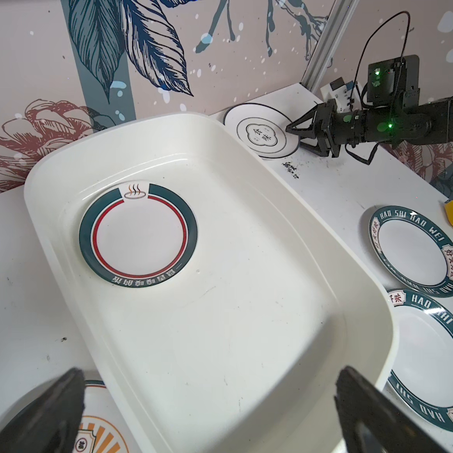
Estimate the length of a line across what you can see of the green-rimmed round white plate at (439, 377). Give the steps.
Actual span ≈ 17.3 cm
Edge pixels: (440, 304), (440, 427)
Apparent span = 427 - 304 = 123 px
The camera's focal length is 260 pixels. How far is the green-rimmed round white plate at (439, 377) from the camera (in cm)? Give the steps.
Depth = focal length * actual span / apparent span = 260 * 17.3 / 123 = 36.6 cm
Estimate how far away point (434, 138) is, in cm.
40.2
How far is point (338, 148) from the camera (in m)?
0.549
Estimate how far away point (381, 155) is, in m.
0.652
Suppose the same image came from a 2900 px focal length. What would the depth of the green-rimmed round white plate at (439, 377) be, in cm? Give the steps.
Depth = focal length * actual span / apparent span = 2900 * 17.3 / 123 = 407.9 cm
